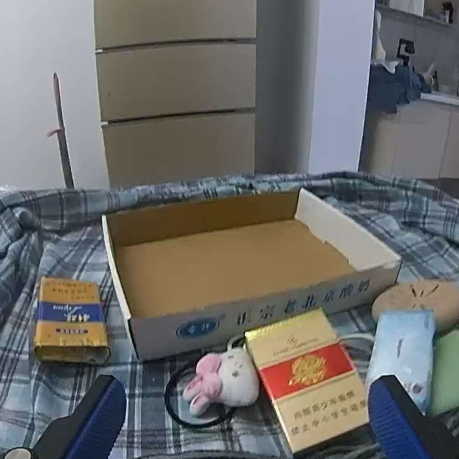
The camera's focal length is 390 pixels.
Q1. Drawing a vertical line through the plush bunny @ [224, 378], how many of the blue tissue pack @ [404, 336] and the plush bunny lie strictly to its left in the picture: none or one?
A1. none

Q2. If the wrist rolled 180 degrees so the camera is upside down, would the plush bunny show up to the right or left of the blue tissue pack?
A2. right

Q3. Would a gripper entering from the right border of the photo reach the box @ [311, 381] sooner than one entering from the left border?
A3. yes

